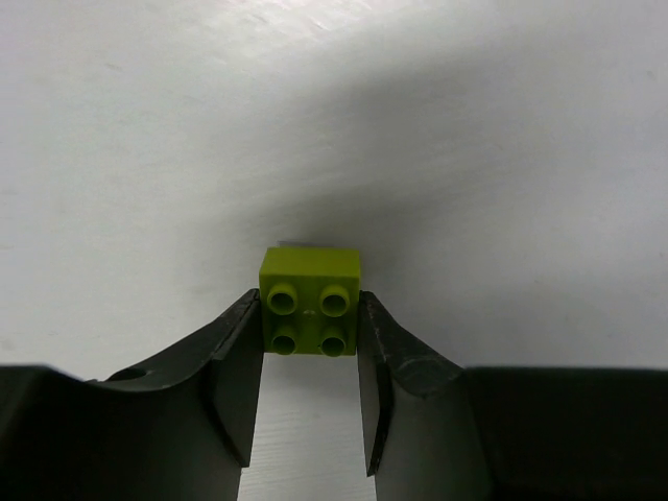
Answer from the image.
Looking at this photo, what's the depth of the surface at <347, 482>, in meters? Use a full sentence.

The estimated depth of the surface at <347, 482> from the camera is 0.204 m.

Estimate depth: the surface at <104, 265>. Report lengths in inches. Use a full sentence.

The surface at <104, 265> lies at roughly 6.2 in from the camera.

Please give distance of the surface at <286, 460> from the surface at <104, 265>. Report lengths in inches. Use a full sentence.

The vector from the surface at <286, 460> to the surface at <104, 265> has a length of 4.9 in.

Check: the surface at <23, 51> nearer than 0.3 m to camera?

Yes.

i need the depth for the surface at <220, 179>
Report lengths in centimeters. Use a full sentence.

Along the camera's viewing axis, the surface at <220, 179> is 13.9 cm out.

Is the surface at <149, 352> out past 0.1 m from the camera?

Yes.

